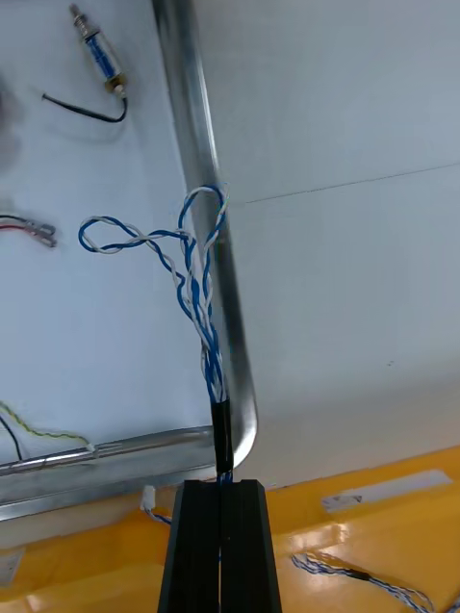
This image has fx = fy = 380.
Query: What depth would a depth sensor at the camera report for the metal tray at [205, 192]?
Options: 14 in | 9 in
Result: 9 in
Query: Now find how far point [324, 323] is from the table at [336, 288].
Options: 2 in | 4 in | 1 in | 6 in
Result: 1 in
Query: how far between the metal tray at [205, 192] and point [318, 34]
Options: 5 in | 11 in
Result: 5 in
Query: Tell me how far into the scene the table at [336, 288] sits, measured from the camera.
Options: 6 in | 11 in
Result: 11 in
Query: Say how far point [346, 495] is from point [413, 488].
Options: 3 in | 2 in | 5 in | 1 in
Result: 2 in
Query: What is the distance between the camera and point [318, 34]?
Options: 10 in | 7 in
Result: 10 in
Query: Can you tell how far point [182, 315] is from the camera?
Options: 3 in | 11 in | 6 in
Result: 11 in
